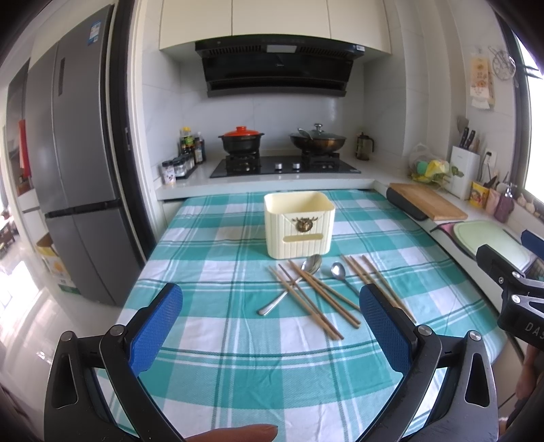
Between the surface at (338, 342) and the surface at (195, 205), which is further from where the shot was taken?
a: the surface at (338, 342)
b: the surface at (195, 205)
b
Between the surface at (200, 366) and the surface at (351, 250), which is further from where the shot was taken?
a: the surface at (351, 250)
b: the surface at (200, 366)
a
Between the surface at (153, 219) and the surface at (148, 380), which is further from where the shot was taken?
a: the surface at (148, 380)
b: the surface at (153, 219)
b
Measure how far the surface at (103, 135) and the surface at (351, 250) are from each other.
a: 58.5 cm
b: 105.6 cm
b
what is distance of the surface at (103, 135) to the camera
a: 98.3 cm
b: 63.7 cm
b
Length of the straight line joining the surface at (195, 205) and the surface at (153, 219)?
a: 23.3 cm
b: 11.8 cm
c: 5.9 cm
a
Distance, the surface at (338, 342) to the surface at (200, 366)?
a: 23.3 cm
b: 11.1 cm
a
